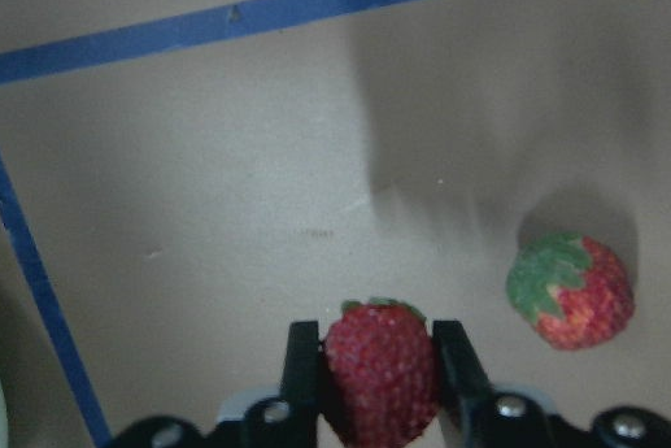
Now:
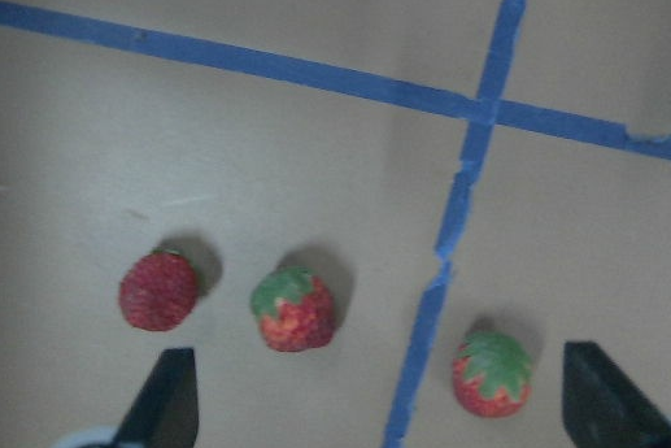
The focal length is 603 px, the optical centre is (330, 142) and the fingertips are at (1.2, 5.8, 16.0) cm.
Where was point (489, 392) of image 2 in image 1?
out of view
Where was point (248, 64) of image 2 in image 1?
out of view
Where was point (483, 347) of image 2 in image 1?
out of view
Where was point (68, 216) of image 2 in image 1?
[239, 261]
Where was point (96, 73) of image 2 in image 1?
[201, 82]
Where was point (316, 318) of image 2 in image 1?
[614, 298]
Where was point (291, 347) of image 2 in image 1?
[591, 342]
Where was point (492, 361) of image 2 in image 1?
out of view
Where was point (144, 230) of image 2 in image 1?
[334, 248]
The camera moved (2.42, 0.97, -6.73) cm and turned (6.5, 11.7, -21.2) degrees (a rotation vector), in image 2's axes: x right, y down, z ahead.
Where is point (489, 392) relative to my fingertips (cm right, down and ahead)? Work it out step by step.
In image 1: out of view, so can't triangulate
Depth by eye ≈ 22.4 cm
Right of the camera = (x − centre x) × depth / focal length = (489 − 330) × 22.4 / 603 = 5.9 cm
Down from the camera = (y − centre y) × depth / focal length = (392 − 142) × 22.4 / 603 = 9.3 cm
From the fingertips = (right, down, depth) − fingertips = (5.9, 9.3, 22.4) − (1.2, 5.8, 16.0) = (4.7, 3.5, 6.4) cm
Between the fingers? no
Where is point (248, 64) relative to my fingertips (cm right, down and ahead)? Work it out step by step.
In image 1: out of view, so can't triangulate
Depth by eye ≈ 23.4 cm
Right of the camera = (x − centre x) × depth / focal length = (248 − 330) × 23.4 / 603 = -3.2 cm
Down from the camera = (y − centre y) × depth / focal length = (64 − 142) × 23.4 / 603 = -3.0 cm
From the fingertips = (right, down, depth) − fingertips = (-3.2, -3.0, 23.4) − (1.2, 5.8, 16.0) = (-4.4, -8.8, 7.4) cm
Between the fingers? no
